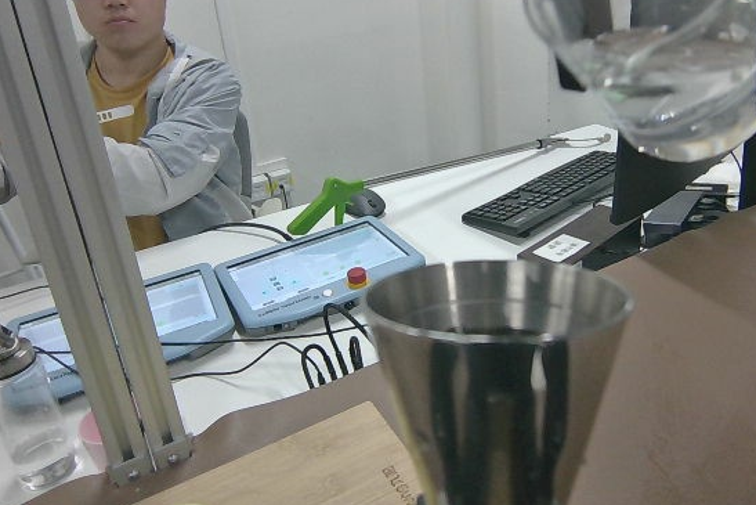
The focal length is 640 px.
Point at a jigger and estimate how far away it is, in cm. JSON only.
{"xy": [495, 388], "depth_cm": 9.6}
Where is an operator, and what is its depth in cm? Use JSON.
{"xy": [137, 111], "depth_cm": 125.6}
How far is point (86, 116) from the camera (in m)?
0.459
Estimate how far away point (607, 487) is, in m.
0.522
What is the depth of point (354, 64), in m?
2.708
